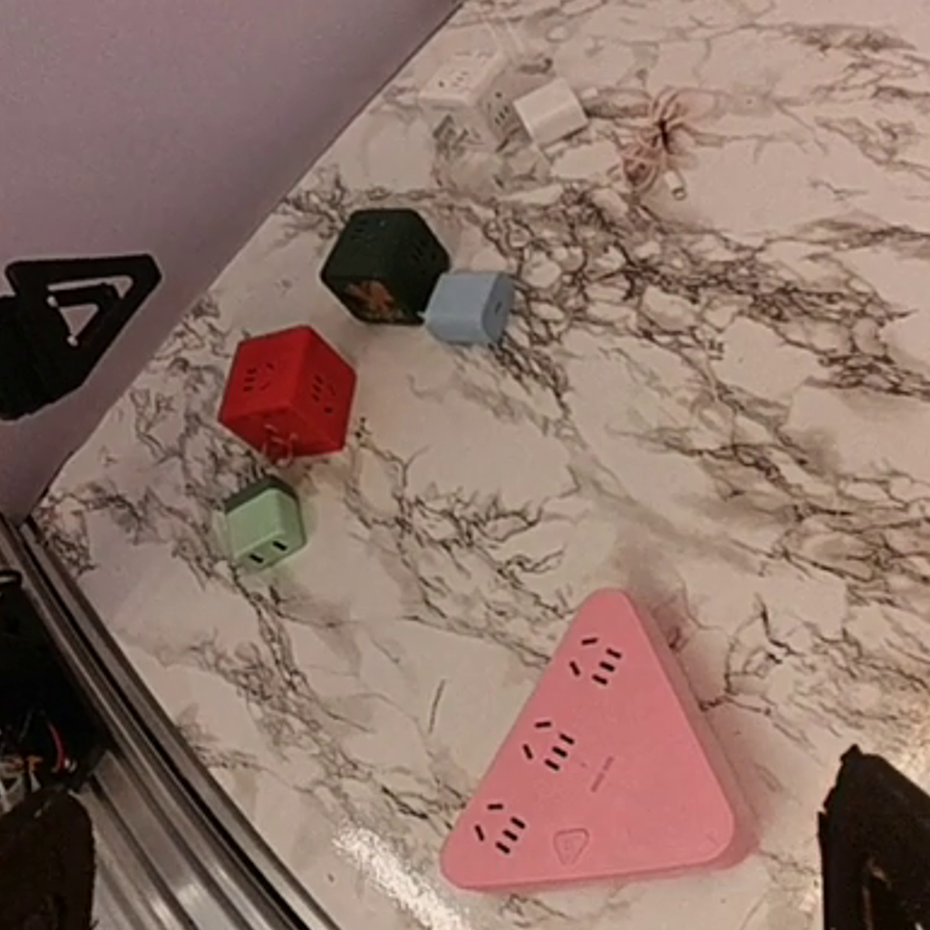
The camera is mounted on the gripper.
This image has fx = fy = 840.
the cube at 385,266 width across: 7 centimeters
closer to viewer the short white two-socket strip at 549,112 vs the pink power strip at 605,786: The pink power strip
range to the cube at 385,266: 51 centimeters
